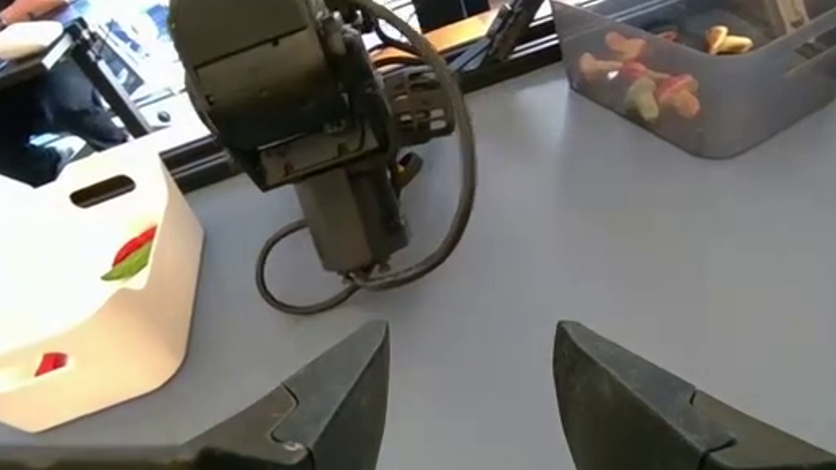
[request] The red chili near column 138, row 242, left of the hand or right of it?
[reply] Left
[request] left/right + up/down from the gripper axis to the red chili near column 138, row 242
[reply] 26.3 cm left, 9.3 cm down
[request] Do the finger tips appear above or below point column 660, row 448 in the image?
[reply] Above
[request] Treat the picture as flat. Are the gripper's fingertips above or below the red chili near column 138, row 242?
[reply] Below
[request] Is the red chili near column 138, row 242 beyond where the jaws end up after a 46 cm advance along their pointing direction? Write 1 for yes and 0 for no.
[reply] 0
